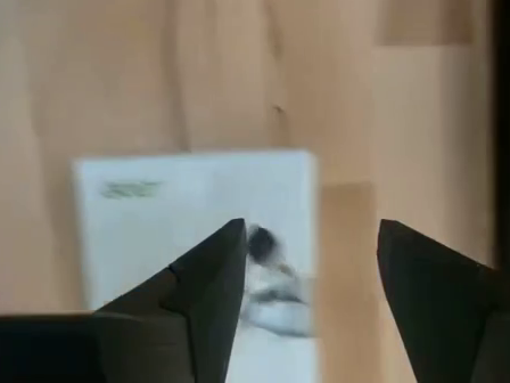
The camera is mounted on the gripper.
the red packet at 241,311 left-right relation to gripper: not in frame
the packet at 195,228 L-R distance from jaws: 4.6 cm to the left
